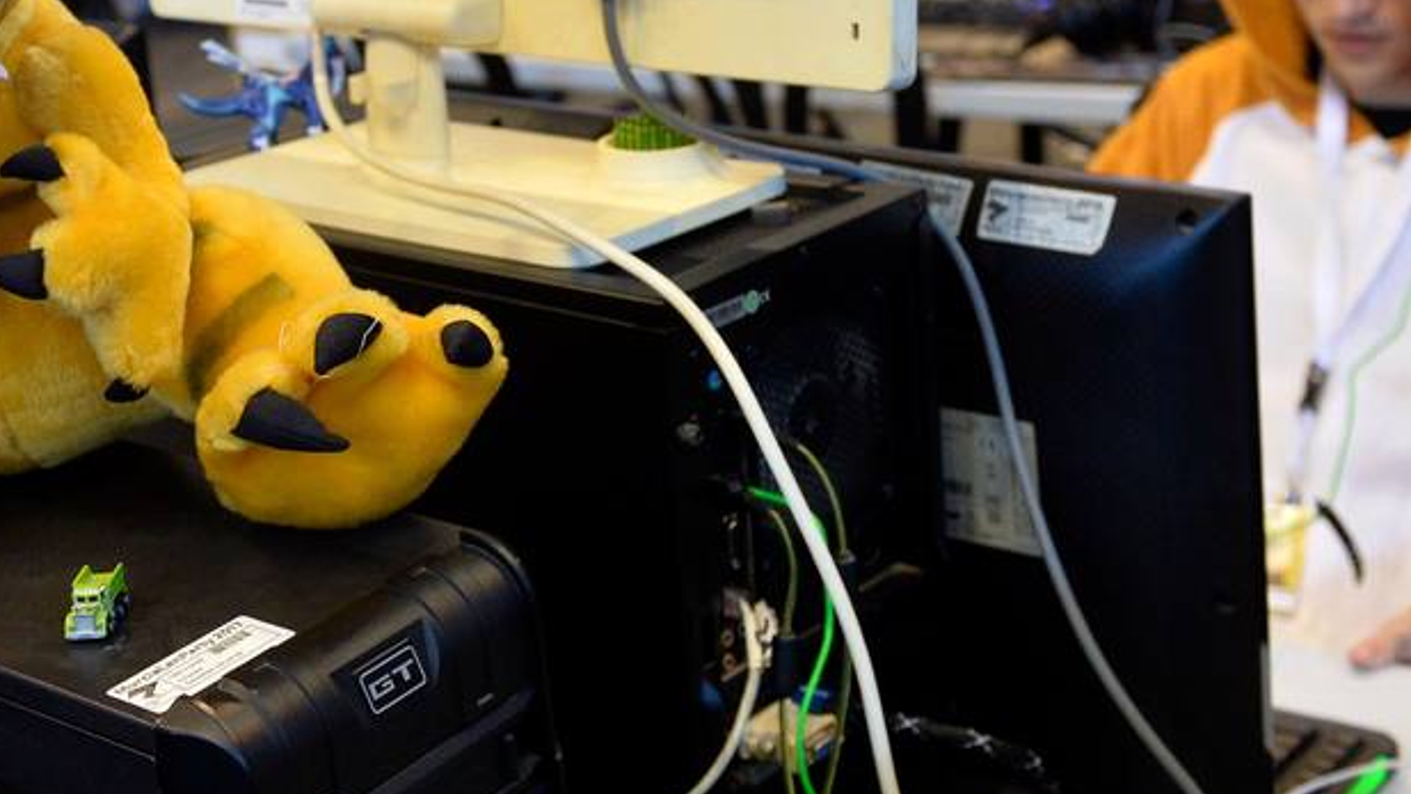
> Which is the closer of the two, the monitor stand or the white power cable at (744, 413)? Use a full sentence.
Between the monitor stand and the white power cable at (744, 413), the one more in the foreground is the white power cable.
> Please tell me the depth of pixel (323, 445) as seen from the camera. [metres] Tell me briefly.
The photo places pixel (323, 445) at a depth of 1.13 meters.
> Estimate the extra distance from the camera to pixel (1320, 451) compared with pixel (787, 669). [metres] Use a full sentence.
Seen from the camera, pixel (1320, 451) lies further off than pixel (787, 669) by about 0.84 meters.
> distance from camera to pixel (961, 625) in metres? Tell me briefly.
Looking through the camera, pixel (961, 625) is about 1.46 meters away.
> How much is the distance from the white power cable at (744, 413) to the monitor stand at (495, 168) in metres? Use a full sentence.
The estimated distance from the monitor stand at (495, 168) to the white power cable at (744, 413) is 0.25 meters.
